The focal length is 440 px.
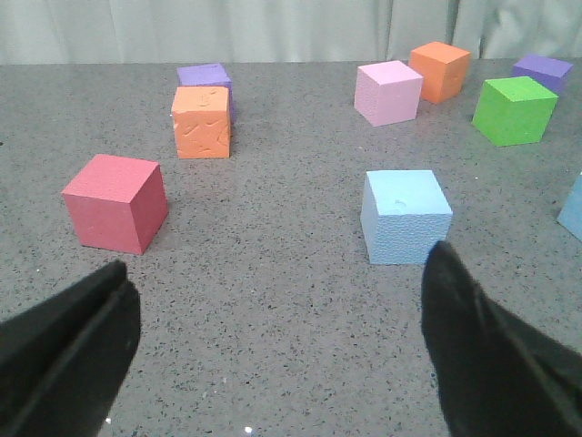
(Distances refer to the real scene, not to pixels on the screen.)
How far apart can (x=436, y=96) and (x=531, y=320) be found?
367mm

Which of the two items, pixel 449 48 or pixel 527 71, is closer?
pixel 527 71

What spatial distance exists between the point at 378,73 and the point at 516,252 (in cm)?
28.1

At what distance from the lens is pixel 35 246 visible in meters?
0.406

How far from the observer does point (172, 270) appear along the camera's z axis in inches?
15.12

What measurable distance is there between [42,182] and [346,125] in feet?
1.190

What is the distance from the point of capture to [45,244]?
0.408 meters

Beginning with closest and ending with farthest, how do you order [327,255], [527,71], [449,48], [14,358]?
1. [14,358]
2. [327,255]
3. [527,71]
4. [449,48]

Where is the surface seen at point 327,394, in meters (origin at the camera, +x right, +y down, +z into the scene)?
(0.024, 0.131, 0.301)

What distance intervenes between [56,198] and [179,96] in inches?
6.57

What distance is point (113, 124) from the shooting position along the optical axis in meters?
0.581

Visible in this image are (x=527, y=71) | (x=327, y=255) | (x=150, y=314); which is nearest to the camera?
(x=150, y=314)

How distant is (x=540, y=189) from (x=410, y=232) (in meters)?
0.206

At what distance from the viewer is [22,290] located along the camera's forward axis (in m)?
0.367

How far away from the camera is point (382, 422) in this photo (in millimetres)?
287

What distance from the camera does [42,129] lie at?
0.567 metres

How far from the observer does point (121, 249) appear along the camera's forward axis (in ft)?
1.308

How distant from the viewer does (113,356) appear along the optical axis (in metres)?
0.089

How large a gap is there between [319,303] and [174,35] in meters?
0.544

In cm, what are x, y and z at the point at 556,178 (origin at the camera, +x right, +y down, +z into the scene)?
(29.2, -2.1, 49.7)

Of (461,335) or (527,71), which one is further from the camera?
(527,71)

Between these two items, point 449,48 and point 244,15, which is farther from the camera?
point 244,15

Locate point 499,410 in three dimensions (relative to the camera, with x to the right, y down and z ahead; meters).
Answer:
(0.035, 0.036, 0.077)
